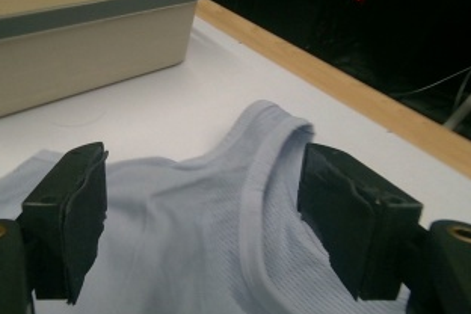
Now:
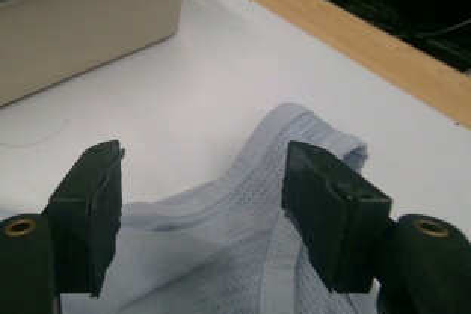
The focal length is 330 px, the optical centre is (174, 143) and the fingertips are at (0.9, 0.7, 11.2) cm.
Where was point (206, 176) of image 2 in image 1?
[204, 150]
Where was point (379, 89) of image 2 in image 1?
[334, 106]
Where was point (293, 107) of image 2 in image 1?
[264, 103]
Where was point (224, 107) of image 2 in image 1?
[218, 111]
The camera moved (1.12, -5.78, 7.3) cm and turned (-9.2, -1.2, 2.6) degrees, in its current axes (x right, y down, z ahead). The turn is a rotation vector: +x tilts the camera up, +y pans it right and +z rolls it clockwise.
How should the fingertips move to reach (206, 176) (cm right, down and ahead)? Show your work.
In image 1: (204, 150)
Lens distortion: small
Corrected for the turn = (204, 150) rotated by (9.2, 1.2, -2.6) degrees = (210, 95)
Disparity in y = 95 − 176 = -81 px
Pixels from centre = 95 − 143 = -48 px
Depth = (focal length × move down − pixels from centre × move ahead) ÷ disparity = (330 × (-5.78) − (-48) × 7.3) ÷ (-81) = (-1907.4 − (-350.4)) ÷ (-81) = -1557 ÷ (-81) = 19.2 cm
Right of the camera = (x − centre x) × depth ÷ focal length = (206 − 174) × 19.2 ÷ 330 = 1.9 cm
Down from the camera = (y − centre y) × depth ÷ focal length = (176 − 143) × 19.2 ÷ 330 = 1.9 cm
From the fingertips = (right, down, depth) − fingertips = (1.9, 1.9, 19.2) − (0.9, 0.7, 11.2) = (1.0, 1.2, 8.0) cm
Between the fingers? no
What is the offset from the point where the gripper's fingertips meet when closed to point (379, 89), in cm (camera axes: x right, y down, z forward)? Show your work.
In image 1: (334, 106)
Lens distortion: small
Corrected for the turn = (334, 106) rotated by (9.2, 1.2, -2.6) degrees = (345, 42)
Disparity in y = 42 − 89 = -47 px
Pixels from centre = 42 − 143 = -101 px
Depth = (focal length × move down − pixels from centre × move ahead) ÷ disparity = (330 × (-5.78) − (-101) × 7.3) ÷ (-47) = (-1907.4 − (-737.3)) ÷ (-47) = -1170.1 ÷ (-47) = 24.9 cm
Right of the camera ≈ 15.7 cm
Down from the camera ≈ -4.1 cm
From the fingertips = (right, down, depth) − fingertips = (15.7, -4.1, 24.9) − (0.9, 0.7, 11.2) = (14.8, -4.8, 13.7) cm
Between the fingers? no
